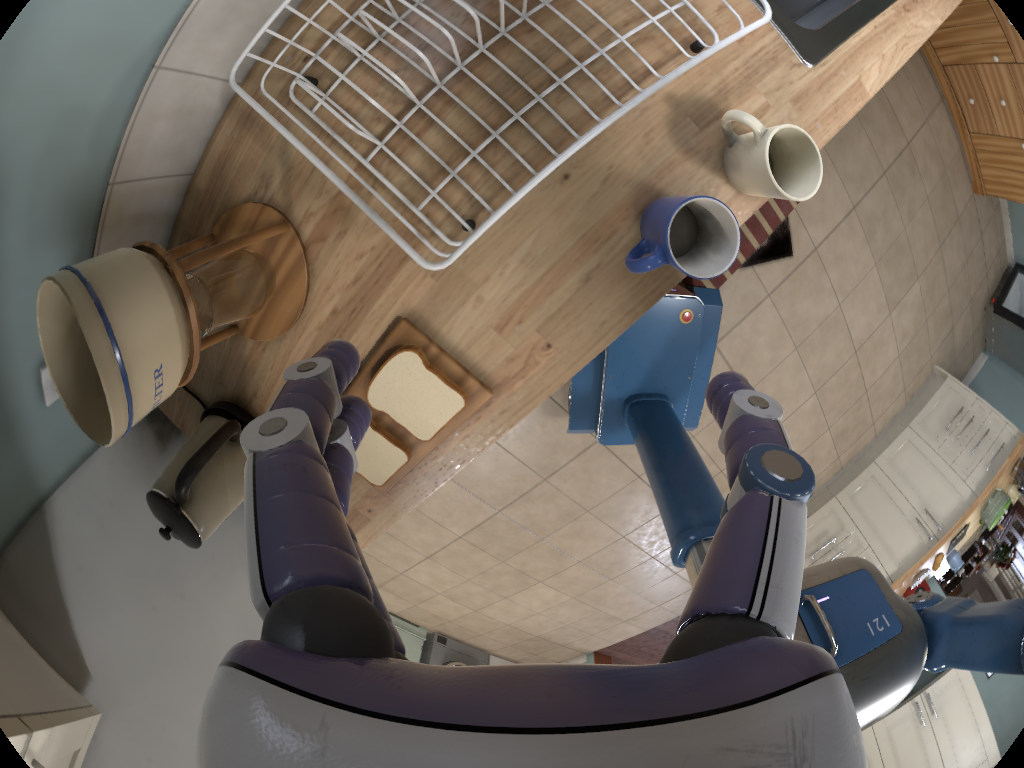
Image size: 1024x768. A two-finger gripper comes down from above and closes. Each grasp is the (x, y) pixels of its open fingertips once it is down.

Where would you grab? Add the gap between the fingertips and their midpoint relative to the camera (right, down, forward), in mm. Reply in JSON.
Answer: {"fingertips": [[677, 277], [680, 188]], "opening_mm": 90, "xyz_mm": [163, -146, 316]}

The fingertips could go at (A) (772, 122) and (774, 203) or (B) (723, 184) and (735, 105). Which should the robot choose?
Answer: A

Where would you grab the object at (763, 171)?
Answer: [[763, 199], [771, 121]]

